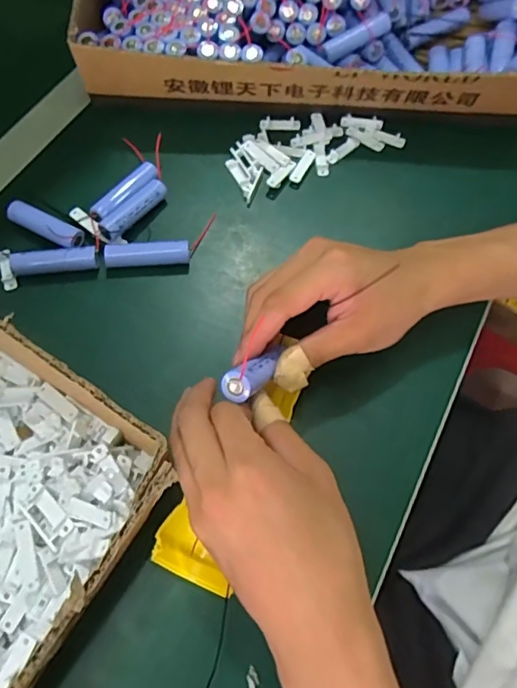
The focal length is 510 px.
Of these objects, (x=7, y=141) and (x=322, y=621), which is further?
(x=7, y=141)

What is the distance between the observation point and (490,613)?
0.39 m

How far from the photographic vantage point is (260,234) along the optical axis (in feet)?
1.38

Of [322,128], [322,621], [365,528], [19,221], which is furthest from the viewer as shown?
[322,128]

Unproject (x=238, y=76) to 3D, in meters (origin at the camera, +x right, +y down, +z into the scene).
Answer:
(-0.016, -0.224, 0.409)

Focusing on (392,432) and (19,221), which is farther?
(19,221)

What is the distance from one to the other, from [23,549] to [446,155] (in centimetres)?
44.6

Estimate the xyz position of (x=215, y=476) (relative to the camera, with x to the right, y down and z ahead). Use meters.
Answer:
(-0.022, 0.064, 0.262)

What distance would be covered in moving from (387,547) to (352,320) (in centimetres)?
13.8

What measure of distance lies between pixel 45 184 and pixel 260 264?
0.20 meters

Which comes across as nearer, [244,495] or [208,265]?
[244,495]

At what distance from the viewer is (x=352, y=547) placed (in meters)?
0.27

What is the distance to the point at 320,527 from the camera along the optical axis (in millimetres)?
262

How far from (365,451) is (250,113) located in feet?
1.01

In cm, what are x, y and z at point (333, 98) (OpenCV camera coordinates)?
(6.6, -21.6, 43.6)

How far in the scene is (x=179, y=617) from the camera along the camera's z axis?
0.32 m

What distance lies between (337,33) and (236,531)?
0.42 metres

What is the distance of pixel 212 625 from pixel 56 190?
34.6 cm

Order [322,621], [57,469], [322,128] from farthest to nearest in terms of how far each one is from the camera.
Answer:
1. [322,128]
2. [57,469]
3. [322,621]

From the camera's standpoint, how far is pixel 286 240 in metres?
0.43

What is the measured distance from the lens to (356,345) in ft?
1.09

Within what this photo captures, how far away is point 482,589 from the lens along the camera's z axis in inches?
15.59

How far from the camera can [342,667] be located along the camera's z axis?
25.1cm
